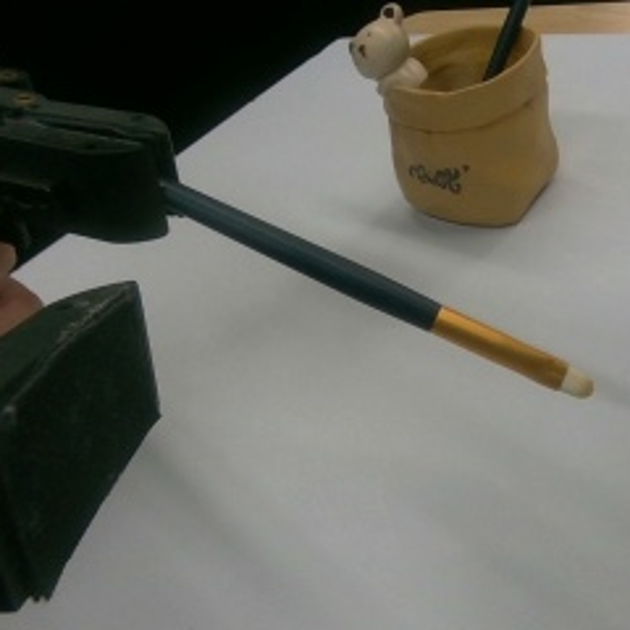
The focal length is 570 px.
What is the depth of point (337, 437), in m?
0.234
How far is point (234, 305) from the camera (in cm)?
32.1
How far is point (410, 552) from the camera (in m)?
0.190
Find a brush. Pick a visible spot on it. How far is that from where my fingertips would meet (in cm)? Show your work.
Where the fingertips would meet: pixel (441, 348), depth ≈ 11.2 cm
Brush: pixel (366, 282), depth ≈ 13.6 cm
Forward = object depth − fingertip depth = 13.6 − 11.2 = 2.4 cm
Right of the fingertips ≈ -1.6 cm
Down from the fingertips ≈ -1.4 cm
Distance = √(forward² + right² + down²) = √(2.4² + (-1.6)² + (-1.4)²) = 3.2 cm
